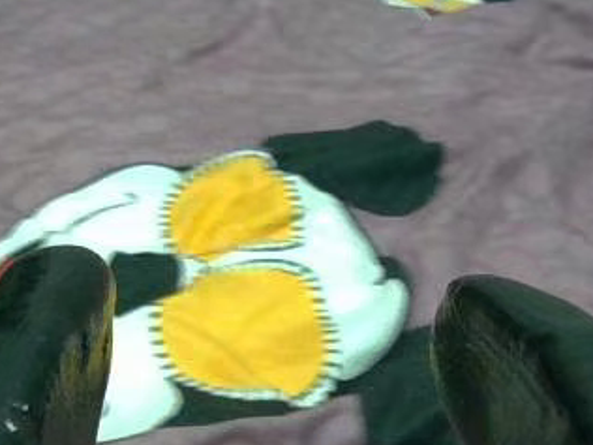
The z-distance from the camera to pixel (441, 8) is 0.64 m.
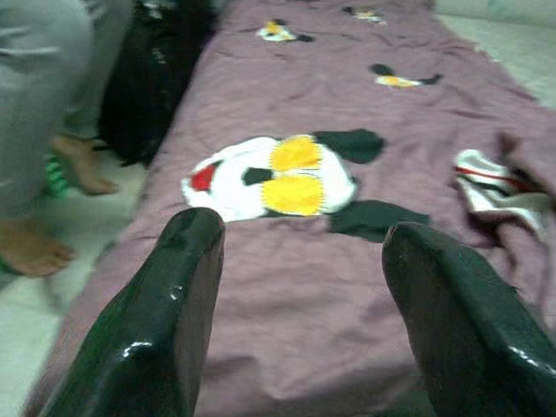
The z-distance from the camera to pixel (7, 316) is 0.79 m.
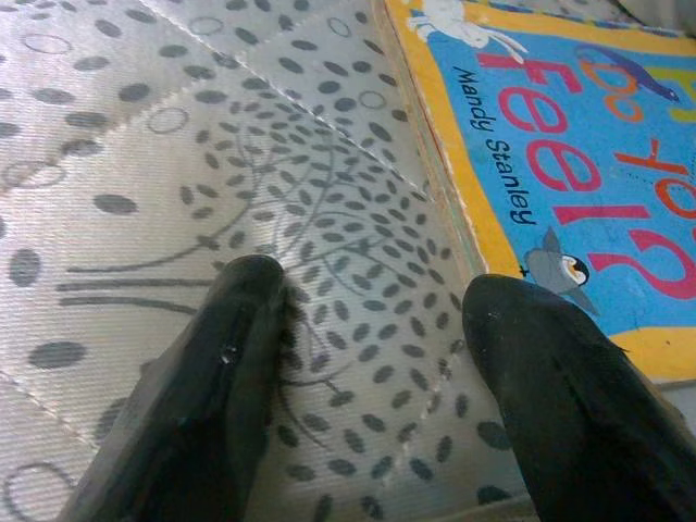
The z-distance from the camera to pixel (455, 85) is 0.15 m.
